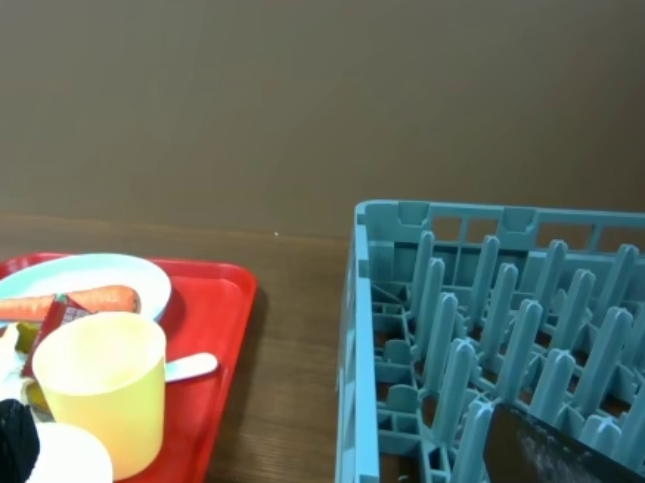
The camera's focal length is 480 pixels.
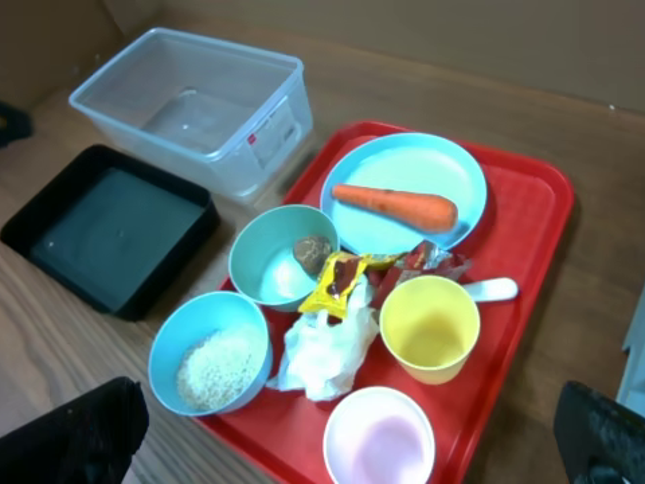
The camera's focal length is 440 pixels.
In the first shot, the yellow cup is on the left.
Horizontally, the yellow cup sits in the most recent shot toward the right.
